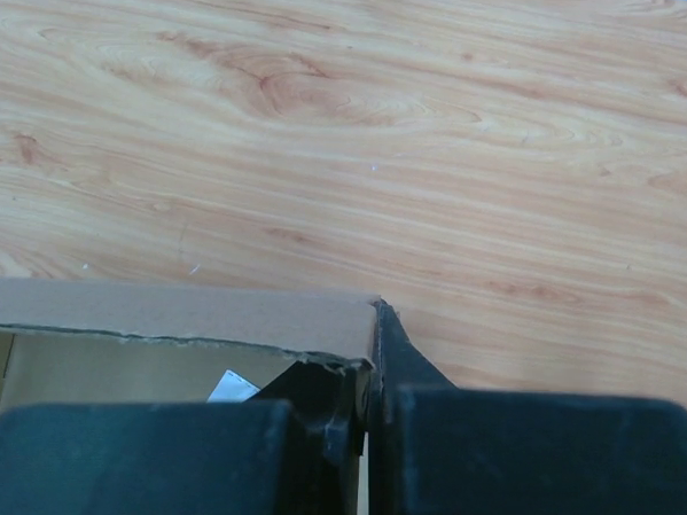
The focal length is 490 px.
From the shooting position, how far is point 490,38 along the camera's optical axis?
35.2cm

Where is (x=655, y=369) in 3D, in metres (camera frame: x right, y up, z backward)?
(0.172, -0.062, -0.262)

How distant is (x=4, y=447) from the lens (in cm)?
3.4

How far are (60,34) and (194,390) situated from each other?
279mm

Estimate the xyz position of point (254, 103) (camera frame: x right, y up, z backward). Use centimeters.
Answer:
(-6.0, 10.3, -33.4)

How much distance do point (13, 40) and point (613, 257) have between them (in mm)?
432

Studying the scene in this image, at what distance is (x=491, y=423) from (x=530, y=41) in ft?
1.247

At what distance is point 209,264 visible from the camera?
292 mm

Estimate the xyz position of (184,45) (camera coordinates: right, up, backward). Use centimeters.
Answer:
(-11.3, 15.1, -35.3)

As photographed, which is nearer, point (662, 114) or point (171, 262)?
point (171, 262)

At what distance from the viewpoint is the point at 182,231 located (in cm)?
30.0

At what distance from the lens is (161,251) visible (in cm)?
29.5

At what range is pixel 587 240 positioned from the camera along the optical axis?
0.957 ft

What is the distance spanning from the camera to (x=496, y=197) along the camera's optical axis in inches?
11.95

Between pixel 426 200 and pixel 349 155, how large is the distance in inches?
2.27

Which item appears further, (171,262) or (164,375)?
(171,262)

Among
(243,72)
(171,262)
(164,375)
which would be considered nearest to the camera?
(164,375)

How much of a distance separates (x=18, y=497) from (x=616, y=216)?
1.081ft

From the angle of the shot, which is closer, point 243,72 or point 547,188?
point 547,188

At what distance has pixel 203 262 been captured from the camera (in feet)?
0.958

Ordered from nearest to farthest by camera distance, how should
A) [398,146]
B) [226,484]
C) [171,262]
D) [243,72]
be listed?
[226,484], [171,262], [398,146], [243,72]

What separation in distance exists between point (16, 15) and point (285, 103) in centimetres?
21.5

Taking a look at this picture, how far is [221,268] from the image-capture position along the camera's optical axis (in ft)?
0.952
